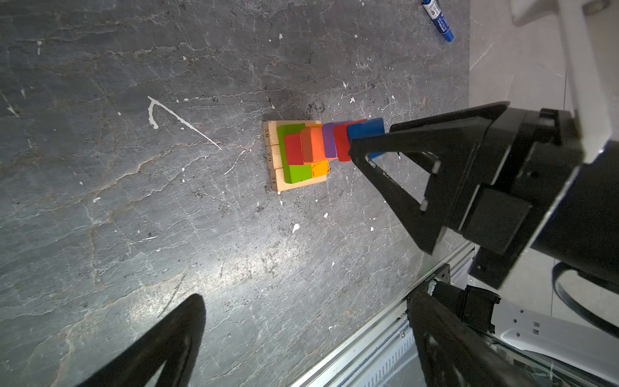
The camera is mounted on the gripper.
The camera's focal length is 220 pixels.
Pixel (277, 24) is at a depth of 25.1 centimetres.
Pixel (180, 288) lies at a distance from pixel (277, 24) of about 28.2 centimetres.
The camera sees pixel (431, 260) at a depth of 52.4 centimetres.
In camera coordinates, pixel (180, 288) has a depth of 20.5 centimetres.
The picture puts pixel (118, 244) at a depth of 17.7 centimetres.
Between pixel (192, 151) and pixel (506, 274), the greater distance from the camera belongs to pixel (192, 151).
